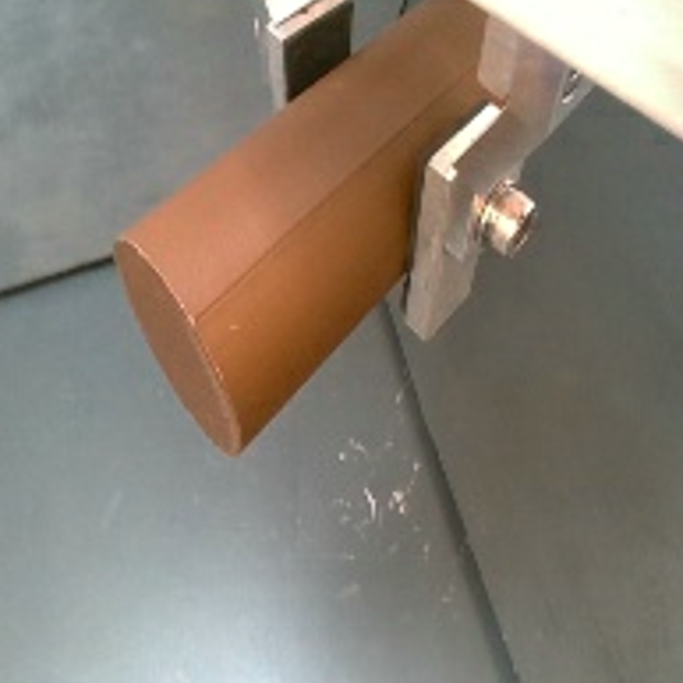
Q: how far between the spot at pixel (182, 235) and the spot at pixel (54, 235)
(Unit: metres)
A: 0.299
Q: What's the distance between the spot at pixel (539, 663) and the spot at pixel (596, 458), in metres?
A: 0.072
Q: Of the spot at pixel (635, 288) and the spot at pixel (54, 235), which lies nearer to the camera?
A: spot at pixel (635, 288)
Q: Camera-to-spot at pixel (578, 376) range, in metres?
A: 0.253
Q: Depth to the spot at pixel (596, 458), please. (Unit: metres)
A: 0.241
